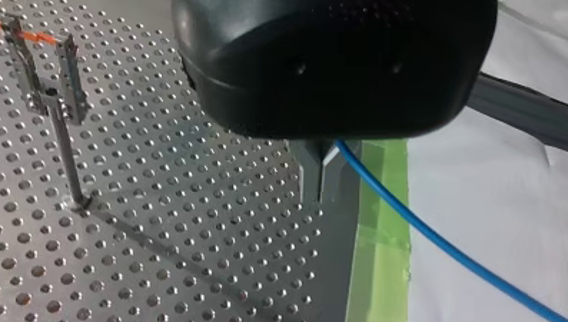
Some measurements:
| measured depth of the spot at (356, 186) | 0.411 metres |
| the spot at (477, 218) camera range | 0.429 metres |
| the spot at (517, 30) / the spot at (186, 218) distance | 0.593 metres |
| 3D dist the spot at (123, 199) to the spot at (356, 186) | 0.207 metres |
| estimated depth of the spot at (123, 199) | 0.346 metres |
| Euclidean the spot at (477, 218)–the spot at (508, 181) | 0.076 metres |
| lens-to-spot at (186, 218) distance | 0.348 metres |
| the spot at (508, 181)/the spot at (517, 30) farther from lens | the spot at (517, 30) |
